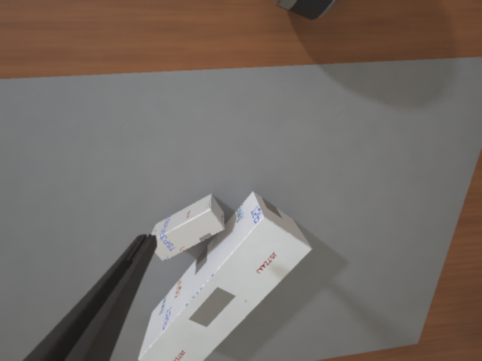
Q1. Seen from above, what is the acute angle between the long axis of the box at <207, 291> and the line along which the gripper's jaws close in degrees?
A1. 53°

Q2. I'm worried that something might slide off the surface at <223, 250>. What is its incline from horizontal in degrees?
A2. 90°

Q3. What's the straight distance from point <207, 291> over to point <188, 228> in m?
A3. 0.056 m

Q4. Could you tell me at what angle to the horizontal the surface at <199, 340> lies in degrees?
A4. 0°

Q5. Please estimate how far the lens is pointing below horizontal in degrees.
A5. 69°

